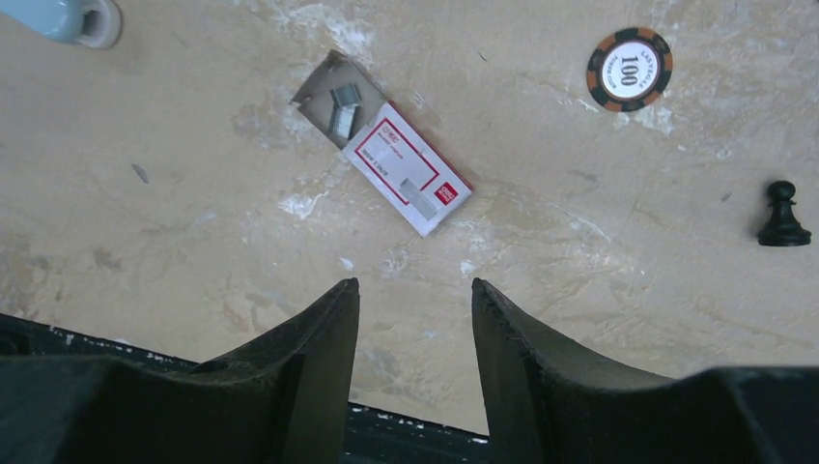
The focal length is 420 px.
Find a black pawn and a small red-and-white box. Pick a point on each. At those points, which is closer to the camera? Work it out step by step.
Black pawn: pixel (783, 217), depth ≈ 20.9 cm
Small red-and-white box: pixel (410, 170), depth ≈ 23.3 cm
Comparison: 20.9 < 23.3
Closer to the camera: black pawn
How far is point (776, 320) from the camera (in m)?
0.237
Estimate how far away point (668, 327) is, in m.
0.249
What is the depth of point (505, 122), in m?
0.228
